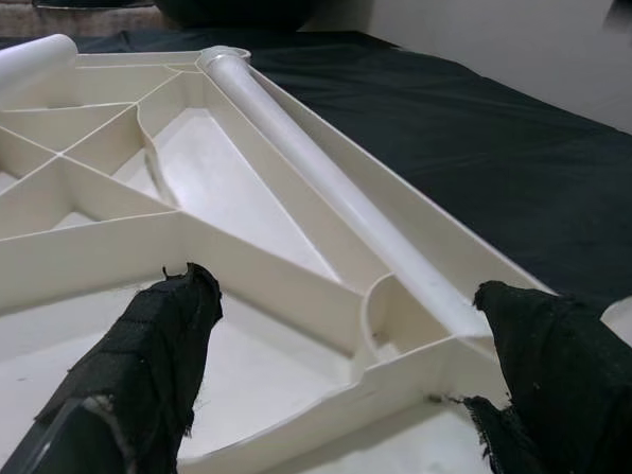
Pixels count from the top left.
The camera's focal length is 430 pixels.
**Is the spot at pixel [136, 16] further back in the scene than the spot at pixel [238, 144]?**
yep

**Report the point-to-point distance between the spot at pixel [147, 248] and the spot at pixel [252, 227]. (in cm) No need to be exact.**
7

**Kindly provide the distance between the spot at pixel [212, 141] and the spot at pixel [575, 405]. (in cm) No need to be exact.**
32

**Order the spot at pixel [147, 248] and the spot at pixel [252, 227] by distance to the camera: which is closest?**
spot at pixel [147, 248]

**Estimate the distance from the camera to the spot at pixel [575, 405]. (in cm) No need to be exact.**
7

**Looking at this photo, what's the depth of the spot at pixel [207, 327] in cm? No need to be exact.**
10

